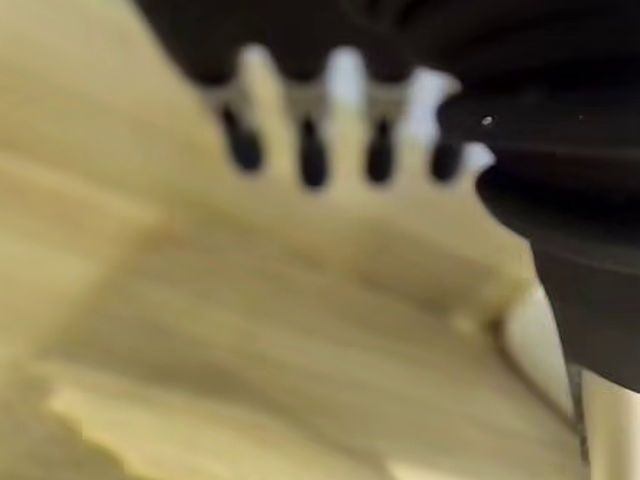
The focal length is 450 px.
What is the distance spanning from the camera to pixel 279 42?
3.68 inches

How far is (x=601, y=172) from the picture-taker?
57 mm

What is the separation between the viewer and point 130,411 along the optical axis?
130 mm

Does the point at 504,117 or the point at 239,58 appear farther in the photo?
the point at 239,58

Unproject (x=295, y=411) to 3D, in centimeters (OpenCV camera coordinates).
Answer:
(-0.8, 5.8, 15.1)

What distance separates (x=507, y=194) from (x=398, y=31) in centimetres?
3.2

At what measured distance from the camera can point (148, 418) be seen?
13.0 cm

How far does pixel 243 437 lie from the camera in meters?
0.136

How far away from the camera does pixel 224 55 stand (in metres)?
0.099

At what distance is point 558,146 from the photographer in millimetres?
58

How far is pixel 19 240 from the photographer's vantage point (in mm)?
161

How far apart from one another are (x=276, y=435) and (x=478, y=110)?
0.116 metres

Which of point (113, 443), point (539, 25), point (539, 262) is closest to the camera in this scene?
point (539, 25)

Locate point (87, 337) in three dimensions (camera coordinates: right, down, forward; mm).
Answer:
(-69, 29, 143)

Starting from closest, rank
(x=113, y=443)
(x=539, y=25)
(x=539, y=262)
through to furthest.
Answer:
1. (x=539, y=25)
2. (x=539, y=262)
3. (x=113, y=443)

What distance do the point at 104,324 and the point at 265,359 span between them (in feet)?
0.171

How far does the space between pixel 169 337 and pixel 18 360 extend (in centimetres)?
4.0

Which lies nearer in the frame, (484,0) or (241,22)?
(484,0)

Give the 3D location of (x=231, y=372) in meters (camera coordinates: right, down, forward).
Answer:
(-0.029, 0.044, 0.154)

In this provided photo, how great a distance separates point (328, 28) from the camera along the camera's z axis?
0.087 meters

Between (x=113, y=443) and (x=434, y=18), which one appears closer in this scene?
(x=434, y=18)

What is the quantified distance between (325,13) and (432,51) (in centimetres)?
2.3
